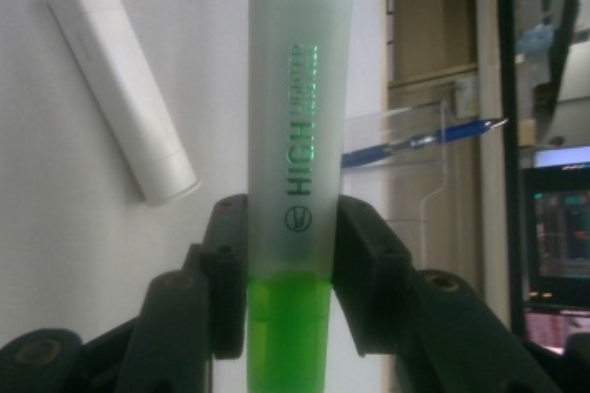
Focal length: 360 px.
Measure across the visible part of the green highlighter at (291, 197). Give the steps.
True span ~ 1.9 cm
Endpoints: (249, 197), (336, 199)
Span in pixels = sqrt((336 - 249)**2 + (199 - 197)**2) = 87 px
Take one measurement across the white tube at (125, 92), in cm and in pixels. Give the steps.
True span ~ 2.4 cm
Endpoints: (100, 106), (153, 79)
Span in pixels = sqrt((153 - 100)**2 + (106 - 79)**2) = 59 px
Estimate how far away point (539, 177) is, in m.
1.611
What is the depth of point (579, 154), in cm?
315.5
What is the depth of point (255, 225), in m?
0.081
